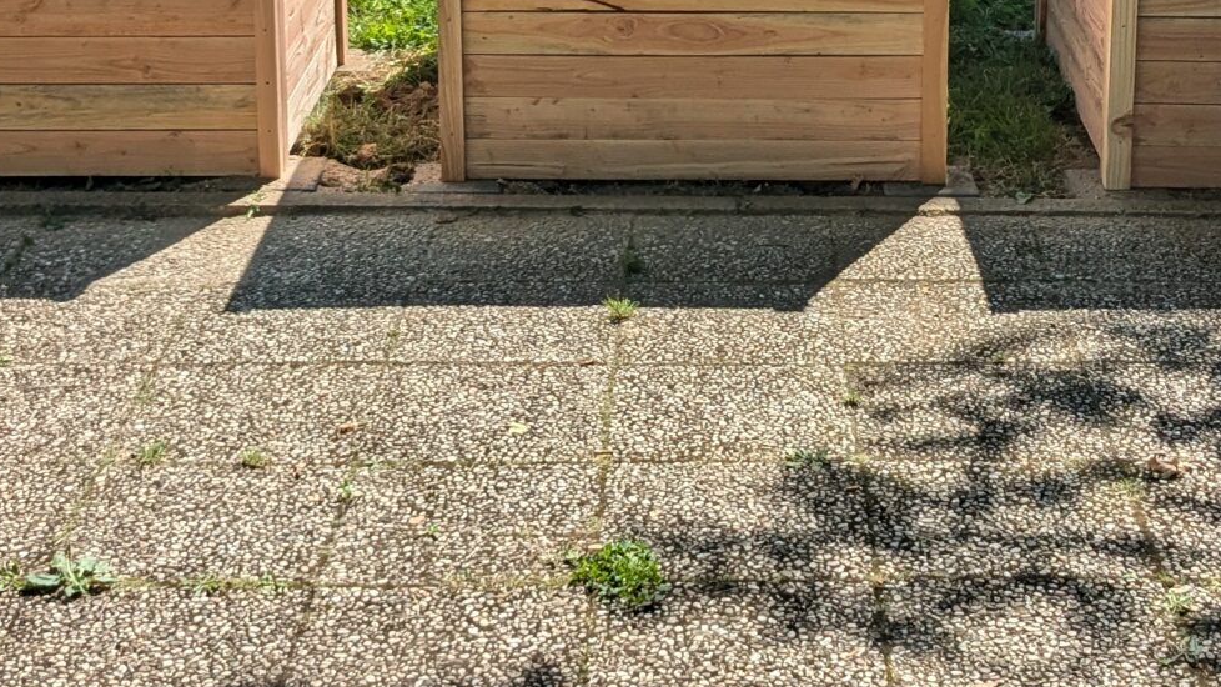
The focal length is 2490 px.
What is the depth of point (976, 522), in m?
3.687
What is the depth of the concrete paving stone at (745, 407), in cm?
410.7
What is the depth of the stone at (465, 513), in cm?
372.6
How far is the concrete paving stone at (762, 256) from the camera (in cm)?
488.3
